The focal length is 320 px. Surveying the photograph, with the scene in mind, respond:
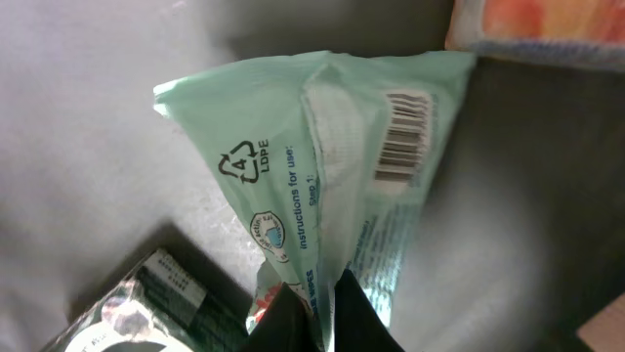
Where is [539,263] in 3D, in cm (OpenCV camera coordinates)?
(8.1, 3.1, 11.3)

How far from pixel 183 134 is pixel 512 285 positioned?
0.421 feet

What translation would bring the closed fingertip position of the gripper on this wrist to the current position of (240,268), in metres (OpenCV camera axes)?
(-0.027, 0.001, 0.025)

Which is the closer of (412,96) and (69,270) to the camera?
(412,96)

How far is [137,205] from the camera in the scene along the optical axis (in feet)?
0.372

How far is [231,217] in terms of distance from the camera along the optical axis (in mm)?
114

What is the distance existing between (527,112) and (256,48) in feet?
0.283

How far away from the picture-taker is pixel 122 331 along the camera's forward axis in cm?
10.3

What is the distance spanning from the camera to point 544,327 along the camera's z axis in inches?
4.68

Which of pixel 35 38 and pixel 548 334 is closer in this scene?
pixel 35 38

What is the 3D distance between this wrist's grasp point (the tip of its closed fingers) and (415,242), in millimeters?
43

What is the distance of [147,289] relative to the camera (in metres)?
0.101

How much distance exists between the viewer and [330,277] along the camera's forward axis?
8.1 centimetres

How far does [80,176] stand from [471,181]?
0.135 metres

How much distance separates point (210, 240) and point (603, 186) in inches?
5.34

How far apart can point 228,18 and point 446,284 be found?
11.7cm

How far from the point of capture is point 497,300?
0.118 meters

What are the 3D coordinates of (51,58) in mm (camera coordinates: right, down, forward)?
(-82, -37, 98)

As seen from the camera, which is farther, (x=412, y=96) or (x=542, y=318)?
(x=542, y=318)

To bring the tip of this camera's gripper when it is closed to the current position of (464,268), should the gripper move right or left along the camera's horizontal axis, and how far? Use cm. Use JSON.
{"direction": "right", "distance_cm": 5.6}

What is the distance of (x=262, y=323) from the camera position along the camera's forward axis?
6.6 cm

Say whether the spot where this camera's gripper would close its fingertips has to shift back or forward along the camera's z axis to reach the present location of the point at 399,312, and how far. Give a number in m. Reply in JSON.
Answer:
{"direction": "forward", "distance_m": 0.027}

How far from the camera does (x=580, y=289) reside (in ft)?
0.377

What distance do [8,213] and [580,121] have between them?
20.0 cm

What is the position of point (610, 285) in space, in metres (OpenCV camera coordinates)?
(0.106, 0.039, 0.112)
